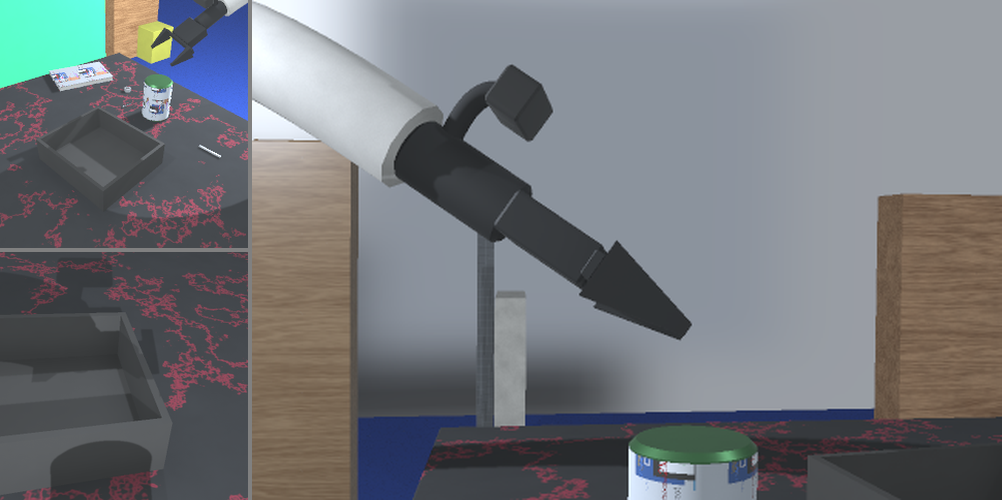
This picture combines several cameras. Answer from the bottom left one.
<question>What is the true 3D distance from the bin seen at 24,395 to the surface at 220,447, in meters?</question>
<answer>0.206 m</answer>
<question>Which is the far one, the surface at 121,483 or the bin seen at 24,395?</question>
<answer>the bin seen at 24,395</answer>
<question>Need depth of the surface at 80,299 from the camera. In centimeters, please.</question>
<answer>62.0 cm</answer>
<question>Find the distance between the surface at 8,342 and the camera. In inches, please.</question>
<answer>18.5 in</answer>
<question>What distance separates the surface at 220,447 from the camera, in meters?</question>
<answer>0.400 m</answer>
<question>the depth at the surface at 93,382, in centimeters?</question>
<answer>46.2 cm</answer>
